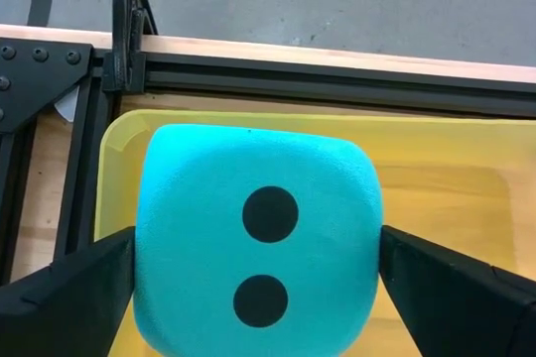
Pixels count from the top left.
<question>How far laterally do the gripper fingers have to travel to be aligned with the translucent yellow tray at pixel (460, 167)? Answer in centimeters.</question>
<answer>Right: 14.2 centimeters</answer>
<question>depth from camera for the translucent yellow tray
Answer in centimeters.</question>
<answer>21.1 centimeters</answer>
